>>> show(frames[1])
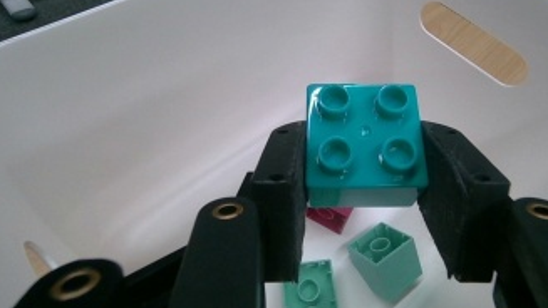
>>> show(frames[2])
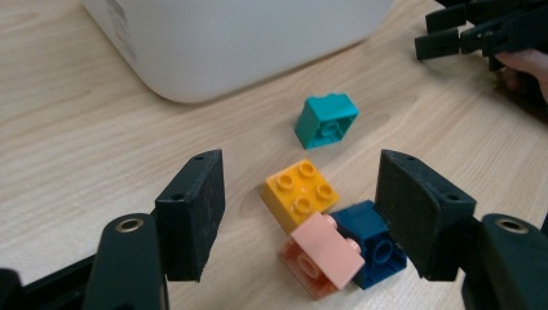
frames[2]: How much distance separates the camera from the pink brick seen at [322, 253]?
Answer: 12.5 cm.
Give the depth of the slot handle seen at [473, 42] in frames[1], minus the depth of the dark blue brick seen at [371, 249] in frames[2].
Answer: 26.7 cm.
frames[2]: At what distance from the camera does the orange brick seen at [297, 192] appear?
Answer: 15.5 cm.
